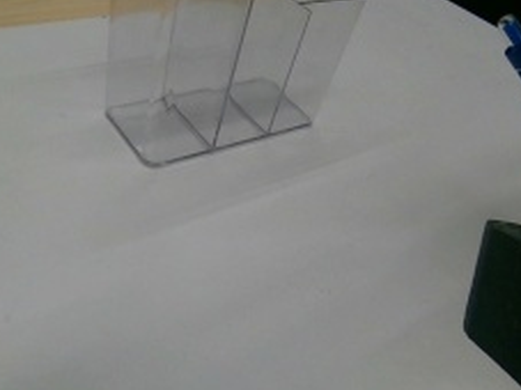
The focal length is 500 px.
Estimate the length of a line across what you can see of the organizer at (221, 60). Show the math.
Actual size ≈ 13.1 cm
Opposite edges: (109, 61), (336, 61)
Size in the image = 336 − 109 = 227 px
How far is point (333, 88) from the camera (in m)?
0.369
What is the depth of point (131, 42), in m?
0.248
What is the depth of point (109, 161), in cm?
27.4
